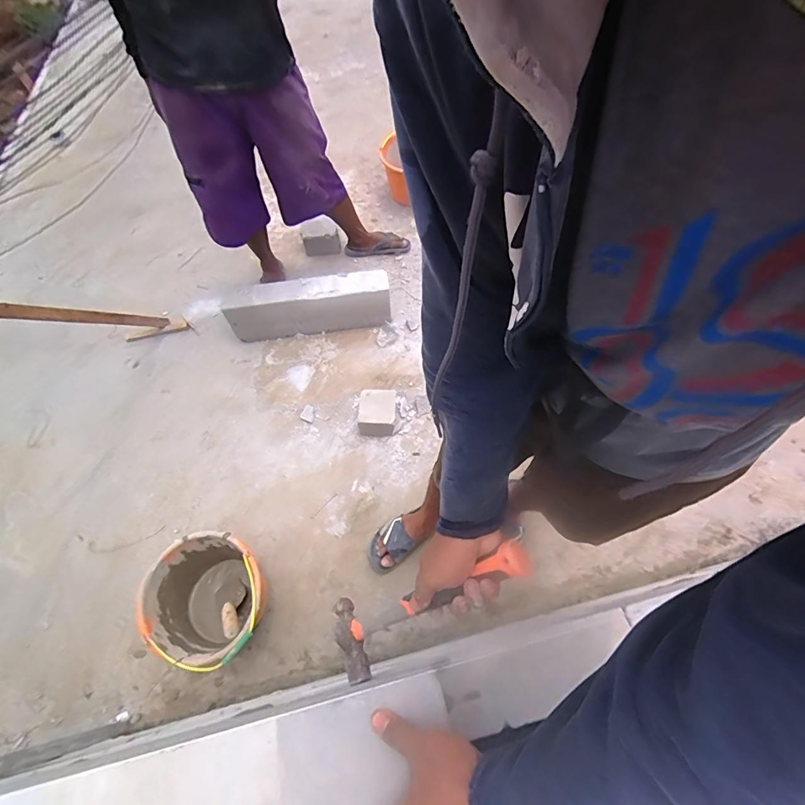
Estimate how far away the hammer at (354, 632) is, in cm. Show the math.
Edge pixels: (334, 639), (531, 570)
Physical size across the line of sight ≈ 25.9 cm
Size in pixels = √((531 - 334)² + (639 - 570)²) = 209 px
Focal length ≈ 430 px
Depth = focal length × physical size / size in pixels = 430 × 25.9 / 209 = 53.3 cm
